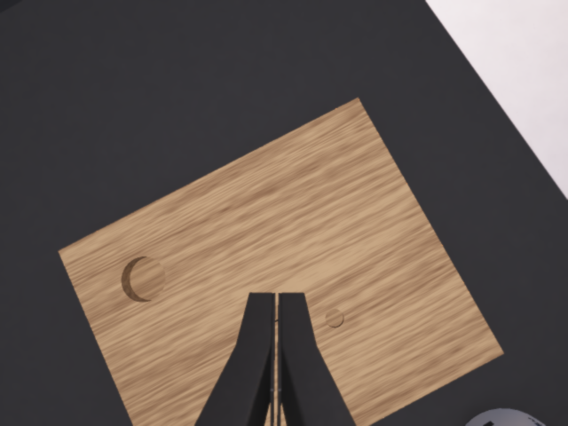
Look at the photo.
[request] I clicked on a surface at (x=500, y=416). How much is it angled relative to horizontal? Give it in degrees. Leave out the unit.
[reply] 90
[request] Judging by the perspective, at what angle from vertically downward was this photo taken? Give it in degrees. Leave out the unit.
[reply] 7
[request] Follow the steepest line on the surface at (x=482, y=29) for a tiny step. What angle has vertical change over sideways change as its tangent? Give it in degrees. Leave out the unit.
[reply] 0
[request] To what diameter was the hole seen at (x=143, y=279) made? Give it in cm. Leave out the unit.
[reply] 2
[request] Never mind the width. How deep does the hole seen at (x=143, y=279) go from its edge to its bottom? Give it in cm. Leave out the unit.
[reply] 1
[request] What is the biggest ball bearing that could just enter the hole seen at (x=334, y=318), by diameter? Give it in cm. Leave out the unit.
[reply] 1
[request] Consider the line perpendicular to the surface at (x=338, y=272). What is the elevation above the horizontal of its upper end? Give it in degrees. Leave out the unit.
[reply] 90
